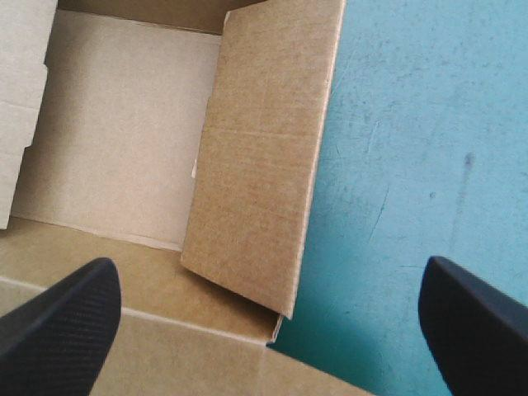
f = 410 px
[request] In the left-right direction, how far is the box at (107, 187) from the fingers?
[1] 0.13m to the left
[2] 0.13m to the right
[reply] 1
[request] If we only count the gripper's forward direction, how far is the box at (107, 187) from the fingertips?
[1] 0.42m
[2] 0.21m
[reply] 2
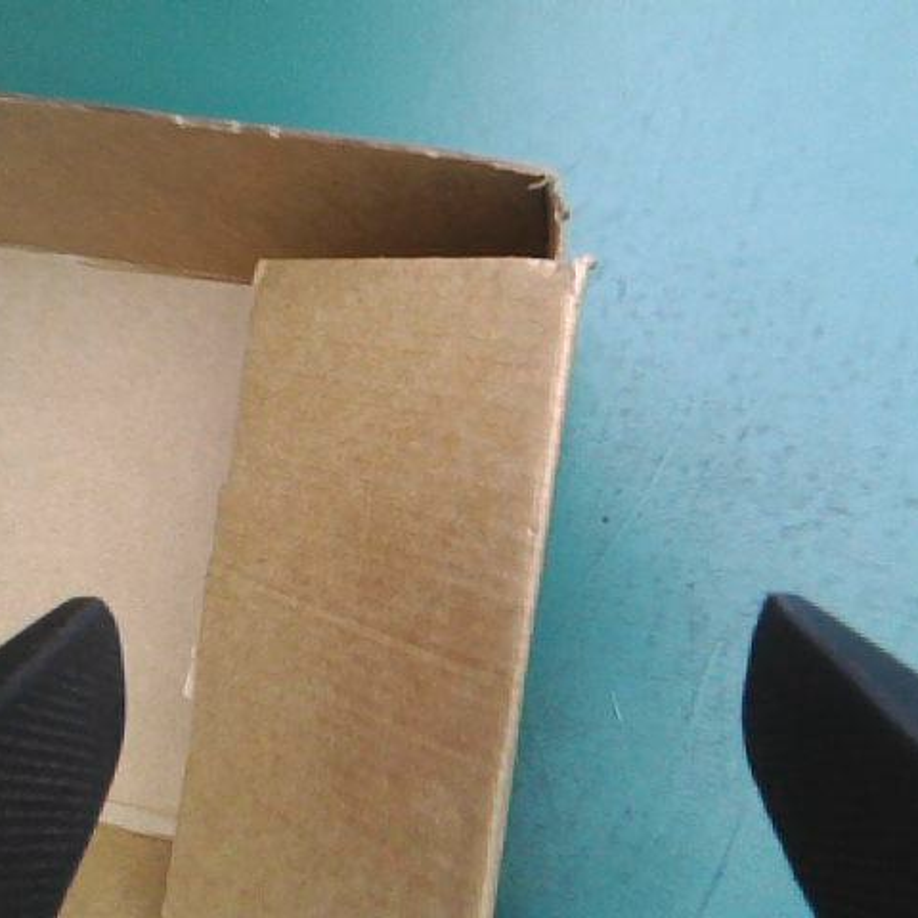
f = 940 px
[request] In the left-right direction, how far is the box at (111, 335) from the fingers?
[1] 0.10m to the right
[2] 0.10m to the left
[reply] 2
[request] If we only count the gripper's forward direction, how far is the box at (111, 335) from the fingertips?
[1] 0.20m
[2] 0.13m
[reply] 1
